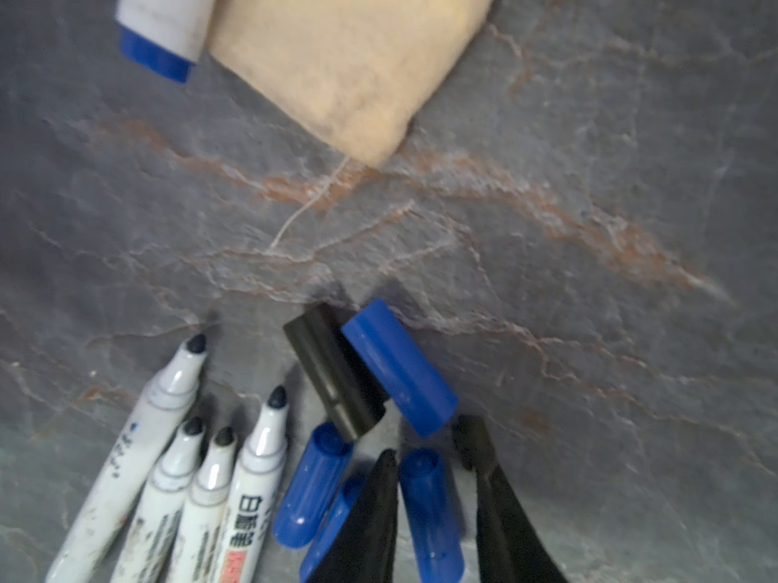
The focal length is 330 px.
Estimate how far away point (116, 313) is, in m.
0.107
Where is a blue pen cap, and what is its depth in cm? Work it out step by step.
Position in the image: (428, 501)
Endpoints: (408, 521), (455, 512)
Span in pixels = sqrt((455 - 408)^2 + (521 - 512)^2) = 48 px
True span ≈ 1.4 cm
Depth = focal length * true span / span in pixels = 330 * 1.4 / 48 = 9.6 cm
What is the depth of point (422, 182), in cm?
8.4
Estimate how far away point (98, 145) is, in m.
0.096
